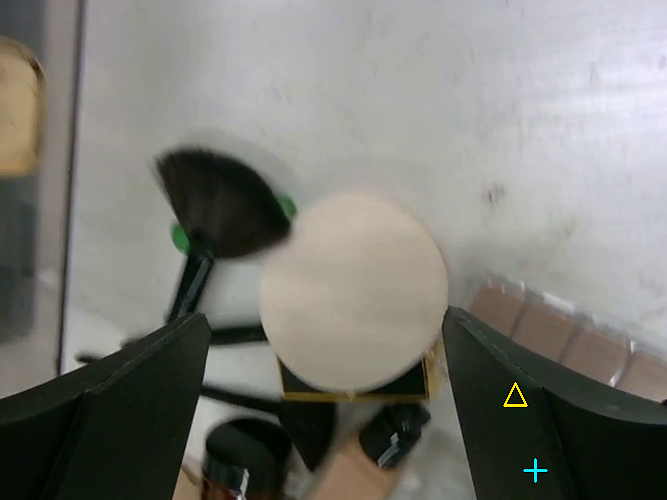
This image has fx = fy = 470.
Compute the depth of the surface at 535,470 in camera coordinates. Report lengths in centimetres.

7.9cm.

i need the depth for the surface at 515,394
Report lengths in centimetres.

8.7cm.

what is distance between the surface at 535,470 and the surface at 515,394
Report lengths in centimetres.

1.4cm.

